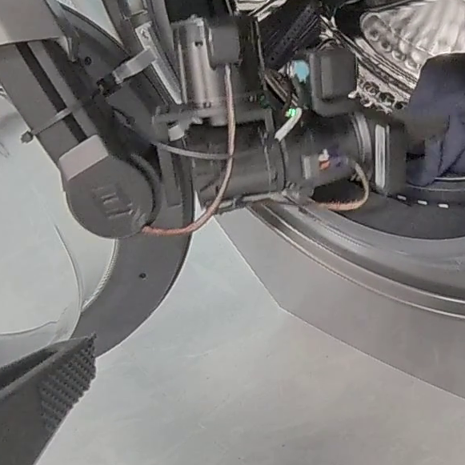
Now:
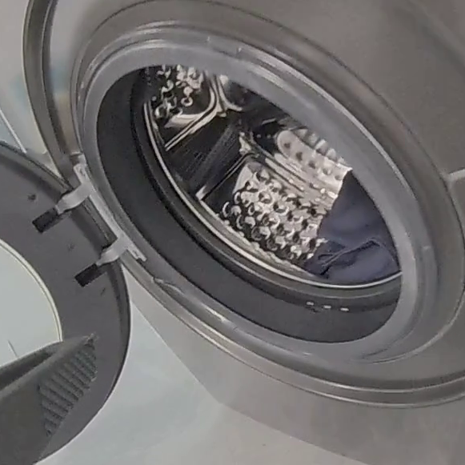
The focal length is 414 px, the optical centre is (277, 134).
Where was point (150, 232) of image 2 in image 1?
hidden
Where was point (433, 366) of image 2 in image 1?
out of view
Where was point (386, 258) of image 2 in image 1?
out of view
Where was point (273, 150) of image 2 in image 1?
[357, 34]
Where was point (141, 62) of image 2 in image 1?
out of view
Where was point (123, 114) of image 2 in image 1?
out of view
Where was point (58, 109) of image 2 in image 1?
out of view
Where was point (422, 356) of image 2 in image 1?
out of view
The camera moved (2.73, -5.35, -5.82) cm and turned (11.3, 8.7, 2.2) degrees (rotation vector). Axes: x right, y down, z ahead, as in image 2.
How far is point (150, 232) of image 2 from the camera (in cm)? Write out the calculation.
Match in image 1: hidden, so can't triangulate
Estimated depth: about 42.1 cm
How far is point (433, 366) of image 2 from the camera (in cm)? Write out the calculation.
Match in image 1: out of view, so can't triangulate
Estimated depth: about 29.1 cm
